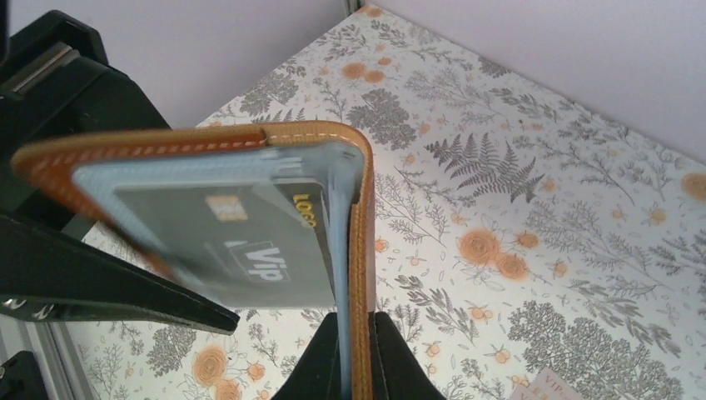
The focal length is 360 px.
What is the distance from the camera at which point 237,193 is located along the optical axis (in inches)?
3.53

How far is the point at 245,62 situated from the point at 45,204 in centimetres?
58.7

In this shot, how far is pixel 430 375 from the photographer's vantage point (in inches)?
14.31

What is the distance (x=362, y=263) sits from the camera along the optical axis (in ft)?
0.25

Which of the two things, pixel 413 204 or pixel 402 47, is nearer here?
pixel 413 204

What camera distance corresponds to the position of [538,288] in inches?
15.22

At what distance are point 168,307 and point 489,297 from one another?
356 millimetres

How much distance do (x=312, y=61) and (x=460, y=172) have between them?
344 mm

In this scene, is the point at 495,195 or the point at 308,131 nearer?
the point at 308,131

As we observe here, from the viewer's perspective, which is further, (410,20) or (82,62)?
(410,20)

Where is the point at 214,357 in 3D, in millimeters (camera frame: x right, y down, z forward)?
(-162, 178, 410)

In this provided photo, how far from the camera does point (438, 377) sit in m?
0.36

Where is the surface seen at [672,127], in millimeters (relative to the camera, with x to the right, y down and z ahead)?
(385, -92, 429)

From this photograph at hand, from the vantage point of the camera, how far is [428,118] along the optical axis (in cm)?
52.9

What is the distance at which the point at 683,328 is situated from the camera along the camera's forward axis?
346 mm

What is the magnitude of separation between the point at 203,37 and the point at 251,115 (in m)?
0.14

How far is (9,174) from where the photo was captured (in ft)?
0.33
